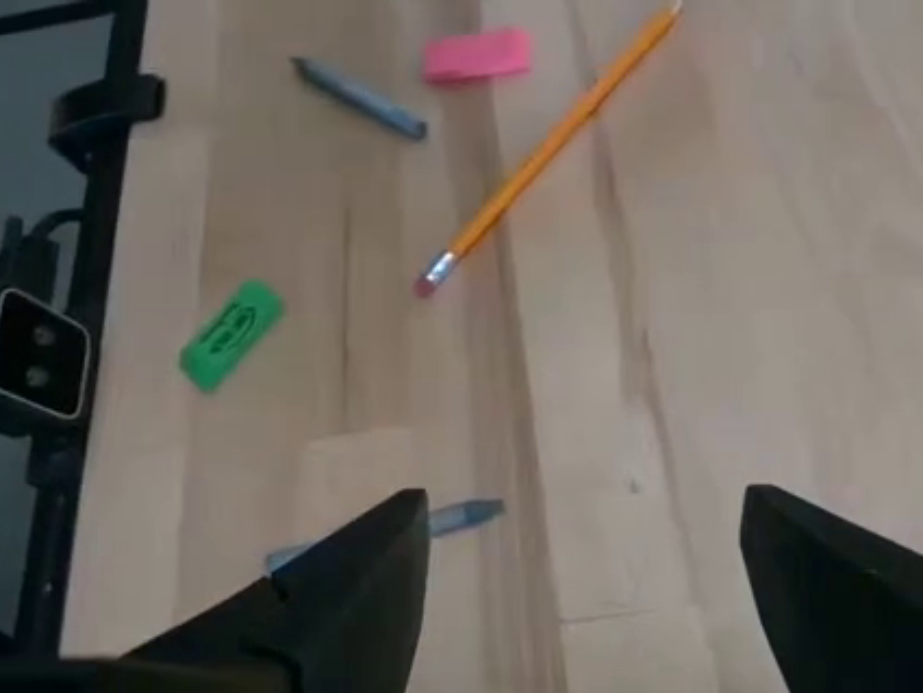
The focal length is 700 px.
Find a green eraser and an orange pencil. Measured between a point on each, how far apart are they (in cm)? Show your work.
Green eraser: pixel (255, 307), depth ≈ 29.2 cm
Orange pencil: pixel (587, 101), depth ≈ 30.9 cm
Offset across the image ≈ 16.8 cm
Depth offset = 30.9 - 29.2 = 1.7 cm
Distance = √(offset across the image² + depth offset²) = √(16.8² + 1.7²) = 16.9 cm
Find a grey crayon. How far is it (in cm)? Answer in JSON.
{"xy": [350, 94], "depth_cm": 33.0}
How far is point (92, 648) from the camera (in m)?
0.255
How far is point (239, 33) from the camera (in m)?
0.365
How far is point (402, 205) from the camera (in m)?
0.308
